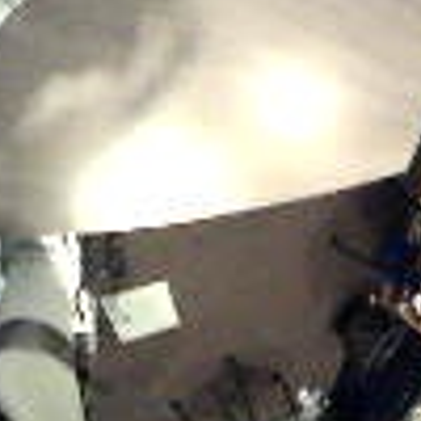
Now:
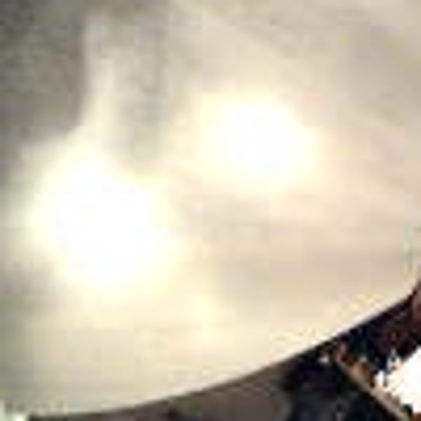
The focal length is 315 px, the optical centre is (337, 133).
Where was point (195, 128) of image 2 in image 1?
out of view
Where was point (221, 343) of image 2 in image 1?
[235, 167]
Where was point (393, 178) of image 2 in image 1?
[359, 44]
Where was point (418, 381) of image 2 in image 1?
out of view
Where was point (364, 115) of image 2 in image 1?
out of view
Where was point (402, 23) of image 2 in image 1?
out of view
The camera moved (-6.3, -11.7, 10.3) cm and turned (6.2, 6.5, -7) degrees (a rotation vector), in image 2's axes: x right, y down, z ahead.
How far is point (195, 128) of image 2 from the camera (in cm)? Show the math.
In image 1: out of view, so can't triangulate
Estimated depth ~ 16.5 cm
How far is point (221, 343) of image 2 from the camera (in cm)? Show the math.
In image 1: (235, 167)
Lens distortion: too large to triangulate
Estimated depth ~ 22.4 cm
